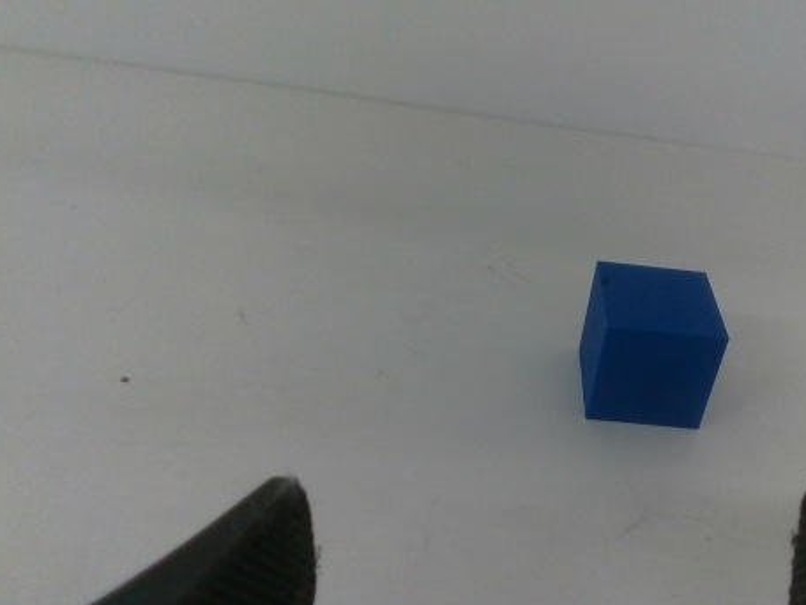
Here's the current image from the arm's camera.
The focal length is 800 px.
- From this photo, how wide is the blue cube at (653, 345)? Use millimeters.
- Around 62 millimeters, I'd say.
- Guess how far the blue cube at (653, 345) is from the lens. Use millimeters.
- That's 330 millimeters.
